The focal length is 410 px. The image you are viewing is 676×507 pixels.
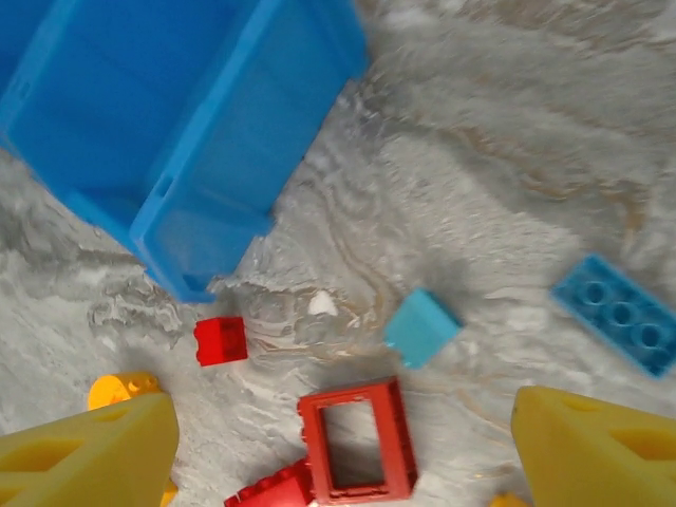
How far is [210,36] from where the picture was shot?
0.34 meters

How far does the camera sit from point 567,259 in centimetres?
24.5

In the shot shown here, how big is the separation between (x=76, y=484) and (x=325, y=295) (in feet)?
0.77

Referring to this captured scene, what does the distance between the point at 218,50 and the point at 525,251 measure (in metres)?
0.30

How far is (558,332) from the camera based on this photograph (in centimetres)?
24.1

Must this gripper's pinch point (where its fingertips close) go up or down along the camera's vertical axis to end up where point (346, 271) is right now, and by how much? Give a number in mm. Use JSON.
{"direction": "up", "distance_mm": 23}

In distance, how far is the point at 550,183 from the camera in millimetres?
254

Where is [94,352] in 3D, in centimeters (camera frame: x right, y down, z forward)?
(-21.4, 8.6, 35.7)

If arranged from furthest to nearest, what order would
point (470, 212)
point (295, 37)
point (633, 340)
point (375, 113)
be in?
point (375, 113) > point (470, 212) > point (295, 37) > point (633, 340)

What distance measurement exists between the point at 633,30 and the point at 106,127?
1.212 ft

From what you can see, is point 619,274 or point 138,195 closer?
point 619,274

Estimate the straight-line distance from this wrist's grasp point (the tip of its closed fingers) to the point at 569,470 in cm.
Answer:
4.5

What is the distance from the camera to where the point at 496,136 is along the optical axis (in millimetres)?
269

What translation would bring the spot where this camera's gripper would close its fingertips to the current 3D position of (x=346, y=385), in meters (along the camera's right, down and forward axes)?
(0.004, 0.052, 0.180)

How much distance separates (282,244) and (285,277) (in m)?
0.03

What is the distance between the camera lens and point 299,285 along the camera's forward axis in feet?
0.99

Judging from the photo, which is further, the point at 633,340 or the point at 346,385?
the point at 346,385

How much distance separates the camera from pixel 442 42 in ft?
0.95

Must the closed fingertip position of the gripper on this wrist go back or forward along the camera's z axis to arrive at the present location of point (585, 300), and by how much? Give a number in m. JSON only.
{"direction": "forward", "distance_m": 0.125}

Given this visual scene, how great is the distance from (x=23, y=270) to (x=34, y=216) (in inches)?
2.18

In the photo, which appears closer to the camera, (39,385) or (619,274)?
(619,274)

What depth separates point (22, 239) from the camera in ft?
1.34

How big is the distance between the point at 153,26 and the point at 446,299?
0.29m

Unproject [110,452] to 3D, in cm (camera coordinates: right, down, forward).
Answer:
(-3.9, 3.4, 6.9)

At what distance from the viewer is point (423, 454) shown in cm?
25.6

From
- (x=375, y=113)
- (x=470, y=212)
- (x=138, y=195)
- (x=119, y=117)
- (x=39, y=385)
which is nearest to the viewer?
(x=470, y=212)

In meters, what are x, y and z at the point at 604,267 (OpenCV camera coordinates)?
(0.141, 0.007, 0.218)
